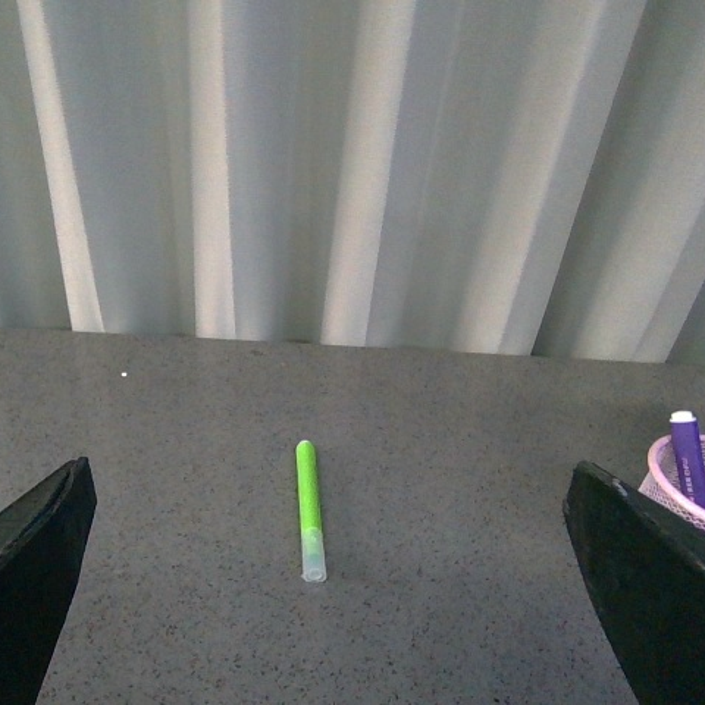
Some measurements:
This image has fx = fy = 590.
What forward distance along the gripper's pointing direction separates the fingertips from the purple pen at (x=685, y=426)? Roughly 0.234 meters
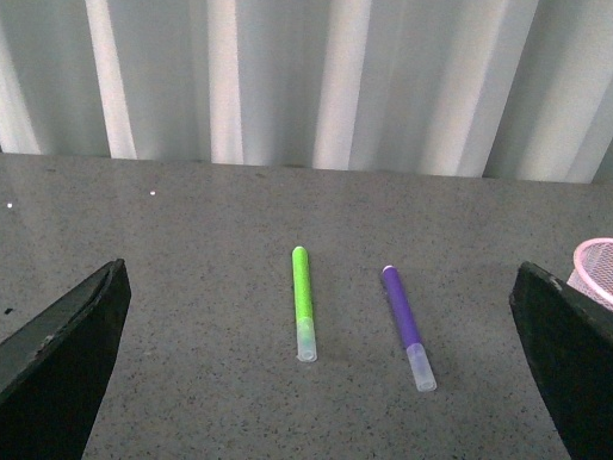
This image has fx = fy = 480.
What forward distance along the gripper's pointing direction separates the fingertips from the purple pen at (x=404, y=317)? Roughly 0.233 meters
